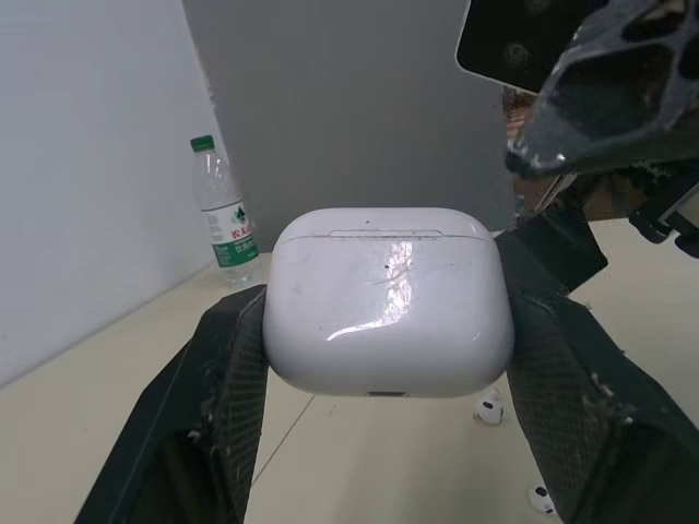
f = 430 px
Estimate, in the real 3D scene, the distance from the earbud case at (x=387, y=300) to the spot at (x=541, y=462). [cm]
Approx. 4.0 centimeters.
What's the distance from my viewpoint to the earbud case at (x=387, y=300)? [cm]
Approx. 8.4 centimeters.
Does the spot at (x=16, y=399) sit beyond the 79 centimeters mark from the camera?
No.
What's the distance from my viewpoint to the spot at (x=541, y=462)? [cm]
Approx. 7.6 centimeters.
